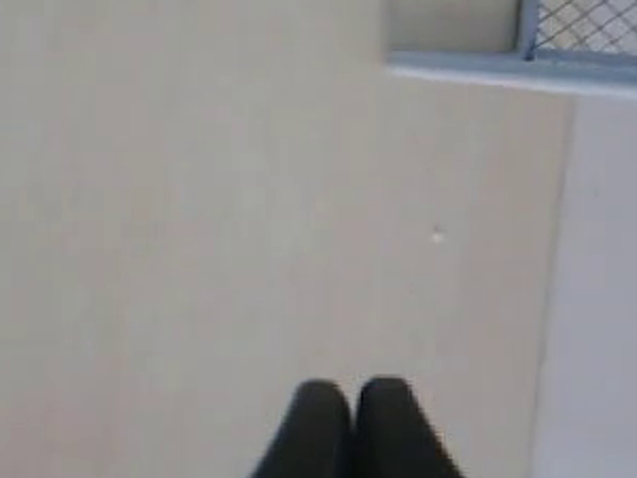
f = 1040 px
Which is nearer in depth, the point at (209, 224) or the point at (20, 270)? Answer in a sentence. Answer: Of the point at (209, 224) and the point at (20, 270), the shallower in depth is the point at (20, 270).
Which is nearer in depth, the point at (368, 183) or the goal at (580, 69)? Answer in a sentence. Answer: Of the point at (368, 183) and the goal at (580, 69), the shallower in depth is the goal at (580, 69).
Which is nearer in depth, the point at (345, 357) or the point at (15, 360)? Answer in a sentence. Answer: Of the point at (345, 357) and the point at (15, 360), the shallower in depth is the point at (15, 360).
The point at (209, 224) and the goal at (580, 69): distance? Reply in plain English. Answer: Straight-line distance, the point at (209, 224) to the goal at (580, 69): 12.2 centimetres.
